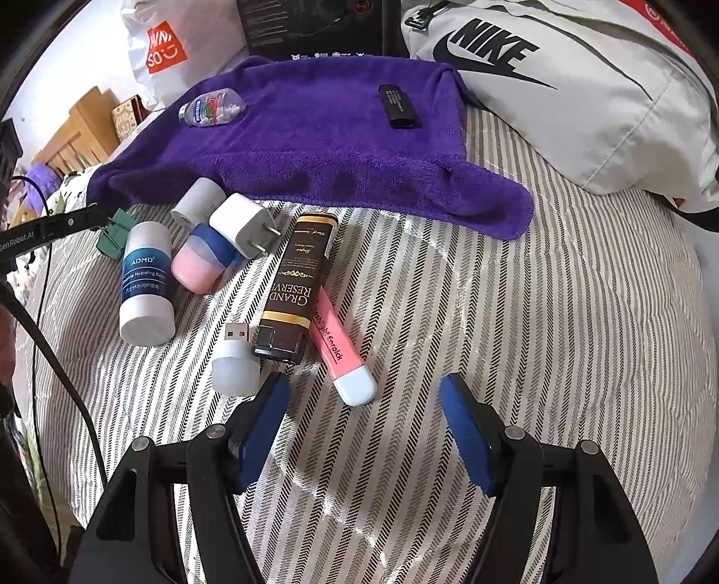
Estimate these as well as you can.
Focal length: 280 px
### I'm trying to tell which is farther from the camera, the point at (361,121) or the point at (517,380).
[A] the point at (361,121)
[B] the point at (517,380)
A

### Distance of the point at (581,367) from the lens?
[A] 19 centimeters
[B] 12 centimeters
B

### how far behind the point at (484,179), depth-wise, is the point at (436,83)?
[A] 7 centimeters
[B] 15 centimeters
A

### Checking: how far is the point at (436,83) from the point at (484,179)?
[A] 16 centimeters
[B] 8 centimeters
A

### How much is the distance from the point at (581,367) to the point at (453,472)?
[A] 16 centimeters
[B] 28 centimeters
[C] 9 centimeters
[D] 5 centimeters
C

### How much distance separates the camera from the point at (453,472)?
[A] 21 centimeters
[B] 10 centimeters
B

### How far is the point at (232,174) from me, looking through this camera?
[A] 9 centimeters
[B] 15 centimeters
[C] 5 centimeters
[D] 3 centimeters
B

### If you measured straight from the point at (232,174) to the point at (517,380) with a ruler, what would you get?
[A] 9 centimeters
[B] 20 centimeters
[C] 2 centimeters
[D] 4 centimeters
B

